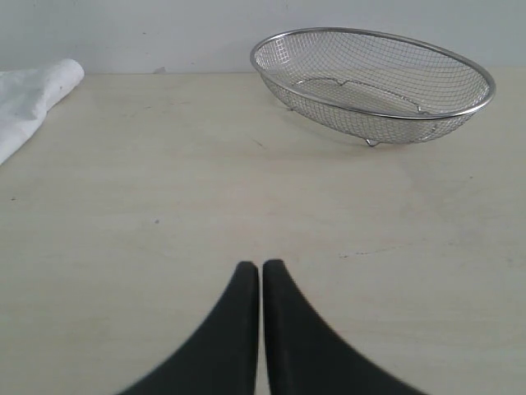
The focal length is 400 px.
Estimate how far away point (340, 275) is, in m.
0.330
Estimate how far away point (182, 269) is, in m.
0.341
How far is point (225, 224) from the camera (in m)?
0.384
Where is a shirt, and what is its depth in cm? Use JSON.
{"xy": [34, 95], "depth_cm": 56.9}
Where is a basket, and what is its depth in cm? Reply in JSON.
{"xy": [374, 81], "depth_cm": 62.9}
